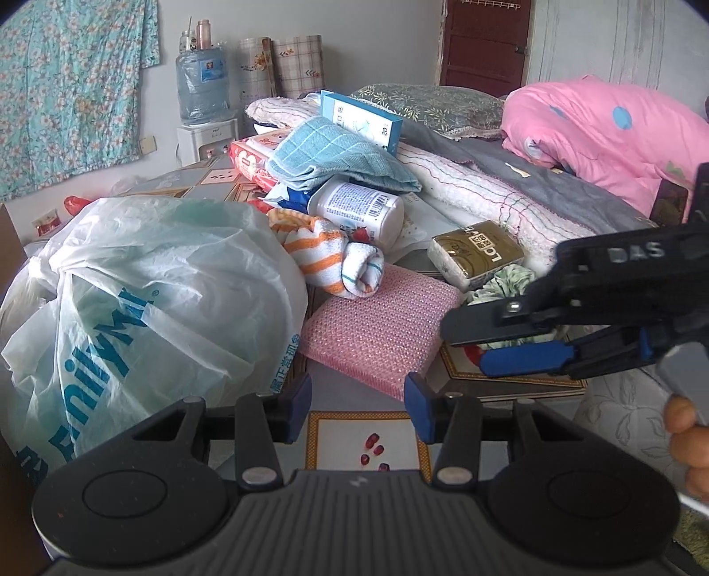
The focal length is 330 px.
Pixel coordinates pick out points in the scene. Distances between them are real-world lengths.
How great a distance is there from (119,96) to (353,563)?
1.83 m

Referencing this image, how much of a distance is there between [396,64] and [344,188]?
2468mm

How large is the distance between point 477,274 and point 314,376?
0.14 meters

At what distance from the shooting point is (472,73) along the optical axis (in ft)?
6.99

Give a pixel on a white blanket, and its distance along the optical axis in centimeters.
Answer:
[479,191], 31.9 centimeters

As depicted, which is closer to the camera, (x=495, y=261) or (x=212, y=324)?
(x=212, y=324)

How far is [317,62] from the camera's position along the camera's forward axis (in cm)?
146.2

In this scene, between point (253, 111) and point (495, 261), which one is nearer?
point (495, 261)

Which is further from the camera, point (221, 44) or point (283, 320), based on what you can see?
point (221, 44)

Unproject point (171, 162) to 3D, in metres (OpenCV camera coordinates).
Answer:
(-1.008, -0.761, 1.465)

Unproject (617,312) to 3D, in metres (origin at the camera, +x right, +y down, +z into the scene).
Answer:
(0.106, 0.004, 0.105)

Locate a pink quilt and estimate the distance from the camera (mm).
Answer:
(612, 129), 469 mm

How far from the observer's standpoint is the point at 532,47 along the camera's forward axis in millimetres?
1644

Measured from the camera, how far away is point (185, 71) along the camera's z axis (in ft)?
3.57

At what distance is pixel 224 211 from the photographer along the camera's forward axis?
0.18 metres

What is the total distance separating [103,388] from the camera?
0.339 feet

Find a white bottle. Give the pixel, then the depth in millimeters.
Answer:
(359, 213), 250 millimeters

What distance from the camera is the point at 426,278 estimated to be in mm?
237

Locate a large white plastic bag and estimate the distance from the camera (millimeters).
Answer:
(146,310), 128 millimeters

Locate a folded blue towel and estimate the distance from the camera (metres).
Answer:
(337, 160), 0.280 metres

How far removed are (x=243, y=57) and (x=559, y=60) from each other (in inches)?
83.33

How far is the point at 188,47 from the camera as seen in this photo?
3.398 feet

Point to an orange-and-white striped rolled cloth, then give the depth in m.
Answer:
(333, 257), 0.200 m
